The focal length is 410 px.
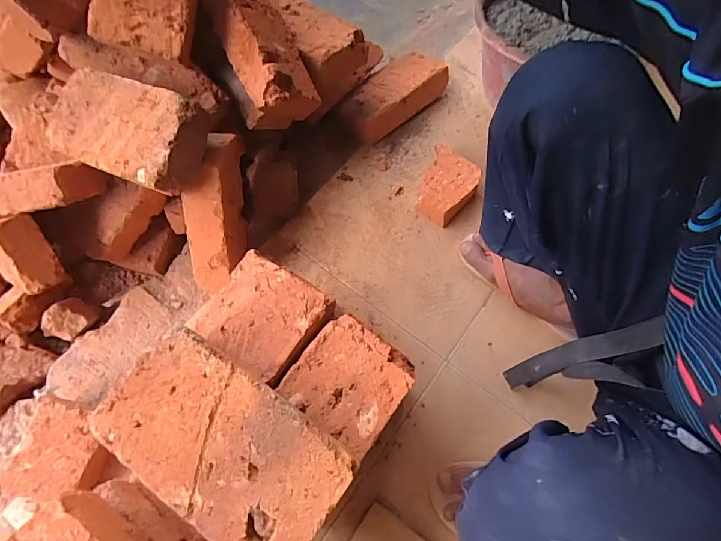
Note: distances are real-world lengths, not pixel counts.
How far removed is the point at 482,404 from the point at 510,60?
1.699 feet

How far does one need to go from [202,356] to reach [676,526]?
0.319 metres

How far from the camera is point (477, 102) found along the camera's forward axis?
2.562 feet

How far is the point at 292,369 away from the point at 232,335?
0.068 metres

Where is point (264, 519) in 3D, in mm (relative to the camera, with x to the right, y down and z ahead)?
(-70, 181, 299)

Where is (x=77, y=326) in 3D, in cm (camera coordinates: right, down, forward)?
(-40.9, 8.0, 59.3)

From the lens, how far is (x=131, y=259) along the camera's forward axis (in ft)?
2.023

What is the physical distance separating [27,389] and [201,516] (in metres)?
0.430

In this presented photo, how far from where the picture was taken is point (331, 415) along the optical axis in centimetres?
37.5

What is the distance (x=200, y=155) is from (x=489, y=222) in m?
0.333

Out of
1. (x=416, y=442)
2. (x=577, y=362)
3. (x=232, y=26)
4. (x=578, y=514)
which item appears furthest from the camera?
(x=416, y=442)

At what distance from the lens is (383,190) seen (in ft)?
2.279

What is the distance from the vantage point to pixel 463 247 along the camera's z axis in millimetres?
646

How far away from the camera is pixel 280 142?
71.3 cm

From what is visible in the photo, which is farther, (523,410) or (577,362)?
(523,410)

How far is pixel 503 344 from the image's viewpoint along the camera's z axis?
0.611m

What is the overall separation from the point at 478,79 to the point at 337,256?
0.463 meters

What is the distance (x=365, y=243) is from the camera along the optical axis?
0.657 meters

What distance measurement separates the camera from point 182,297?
615 mm

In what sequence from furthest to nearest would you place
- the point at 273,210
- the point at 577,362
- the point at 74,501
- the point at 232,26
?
the point at 273,210
the point at 232,26
the point at 577,362
the point at 74,501

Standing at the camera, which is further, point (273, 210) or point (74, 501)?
point (273, 210)

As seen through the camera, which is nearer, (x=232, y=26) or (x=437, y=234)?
(x=232, y=26)

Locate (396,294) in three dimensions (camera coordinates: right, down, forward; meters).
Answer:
(0.055, 0.037, 0.633)
